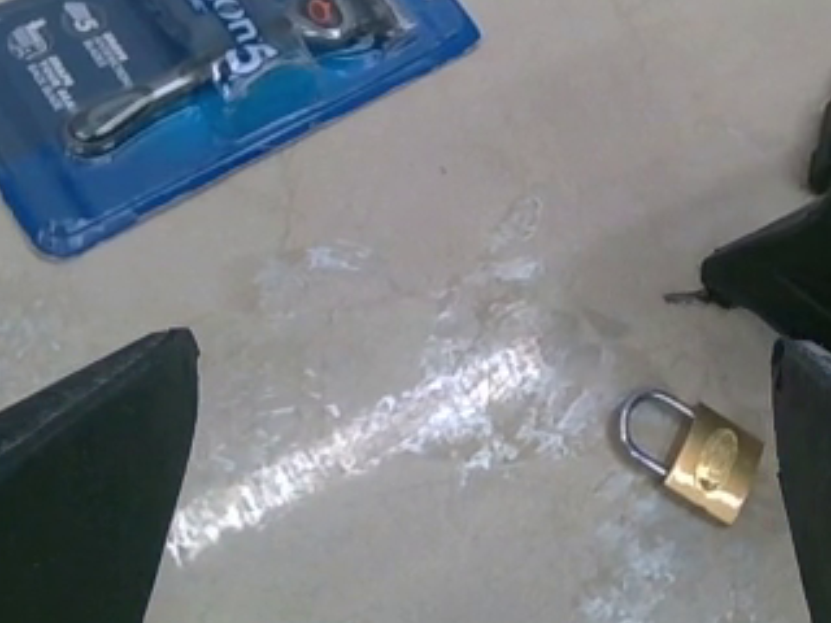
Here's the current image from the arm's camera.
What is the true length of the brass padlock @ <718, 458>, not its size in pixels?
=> about 2 in
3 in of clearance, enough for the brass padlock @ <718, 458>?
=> yes
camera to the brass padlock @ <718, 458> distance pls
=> about 15 in
